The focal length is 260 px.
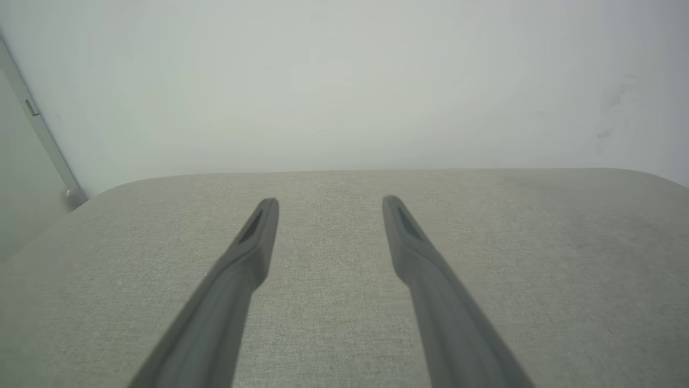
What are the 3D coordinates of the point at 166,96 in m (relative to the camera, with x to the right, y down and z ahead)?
(-0.402, -0.202, 0.589)

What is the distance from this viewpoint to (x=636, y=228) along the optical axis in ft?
1.069

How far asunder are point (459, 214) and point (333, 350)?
0.781 feet

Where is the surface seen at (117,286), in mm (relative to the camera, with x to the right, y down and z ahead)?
(-226, 102, 254)

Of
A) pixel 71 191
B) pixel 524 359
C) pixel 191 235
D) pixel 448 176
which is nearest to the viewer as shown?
pixel 524 359

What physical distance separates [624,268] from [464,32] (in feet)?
1.641

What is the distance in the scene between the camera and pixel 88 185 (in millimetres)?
694

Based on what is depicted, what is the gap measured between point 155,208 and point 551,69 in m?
0.836

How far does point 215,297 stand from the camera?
0.207 ft

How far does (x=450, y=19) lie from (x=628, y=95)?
513mm

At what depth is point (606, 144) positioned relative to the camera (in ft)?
2.234

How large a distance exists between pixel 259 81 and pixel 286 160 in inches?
7.68

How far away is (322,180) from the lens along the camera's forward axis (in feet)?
1.464

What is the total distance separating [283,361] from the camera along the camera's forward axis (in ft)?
0.644

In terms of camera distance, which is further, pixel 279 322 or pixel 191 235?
pixel 191 235

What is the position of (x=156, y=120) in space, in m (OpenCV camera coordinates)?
(-0.443, -0.153, 0.614)

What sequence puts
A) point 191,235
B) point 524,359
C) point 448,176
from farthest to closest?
point 448,176 > point 191,235 > point 524,359

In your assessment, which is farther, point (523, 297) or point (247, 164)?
point (247, 164)

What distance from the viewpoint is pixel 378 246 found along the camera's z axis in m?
0.299

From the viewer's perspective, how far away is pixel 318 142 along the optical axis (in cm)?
65.3

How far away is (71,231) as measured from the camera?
1.110 feet

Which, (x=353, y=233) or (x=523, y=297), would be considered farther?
(x=353, y=233)

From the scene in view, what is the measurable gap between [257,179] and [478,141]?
54.4 centimetres
